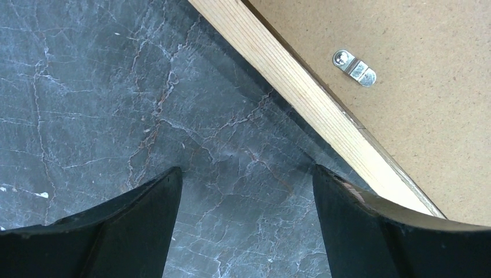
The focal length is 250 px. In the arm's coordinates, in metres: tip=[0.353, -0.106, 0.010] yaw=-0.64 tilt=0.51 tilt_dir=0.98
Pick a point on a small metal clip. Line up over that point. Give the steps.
Small metal clip: at (352, 66)
Going straight down, the gripper lands at: (246, 169)
Gap right in the image ≈ 0.050 m
Gap up in the image ≈ 0.061 m
Image right, in the arm's axes = (cos(yaw), sin(yaw)) = (cos(-0.64), sin(-0.64)) = (0.802, -0.597)
Image up, in the arm's axes = (-sin(yaw), cos(yaw)) = (0.597, 0.802)
Move = gap right × image right + gap up × image up = 0.050 × (0.802, -0.597) + 0.061 × (0.597, 0.802) = (0.077, 0.019) m
New position = tip + move = (0.353, -0.106) + (0.077, 0.019) = (0.430, -0.087) m
Distance to move = √(0.077² + 0.019²) = 0.079 m
Lined up already (within 0.02 m)? 0.079 ≥ 0.02, so no
